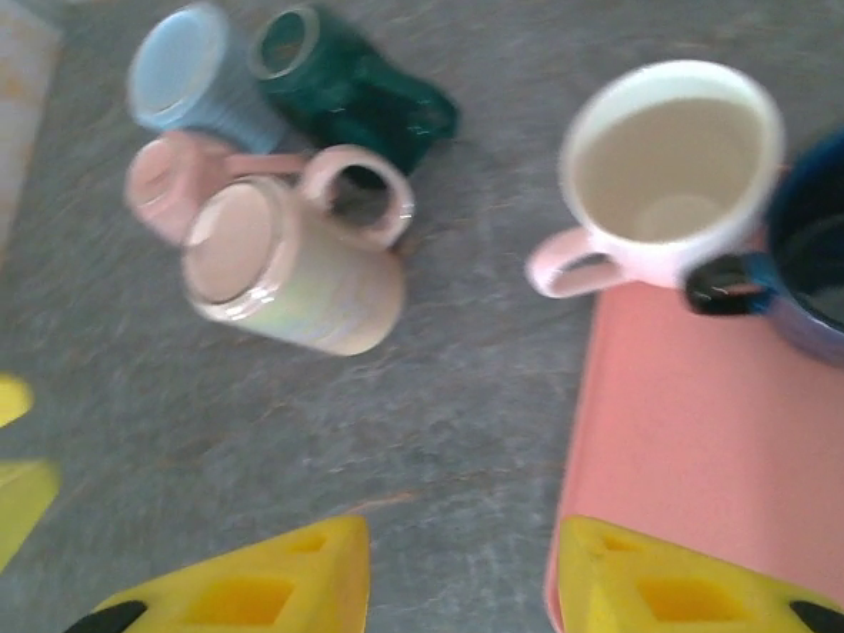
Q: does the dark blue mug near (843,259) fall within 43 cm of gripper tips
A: Yes
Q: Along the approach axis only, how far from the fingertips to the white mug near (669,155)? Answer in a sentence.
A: Ignoring sideways offset, the white mug near (669,155) is ahead of the fingertips along the gripper's axis by 19.8 cm.
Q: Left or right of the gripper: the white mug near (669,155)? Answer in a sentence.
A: Relative to the gripper, the white mug near (669,155) is on the right.
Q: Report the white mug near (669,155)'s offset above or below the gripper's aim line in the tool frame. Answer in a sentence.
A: The up/down offset of the white mug near (669,155) from the tool axis, in the gripper frame, is 3.4 cm up.
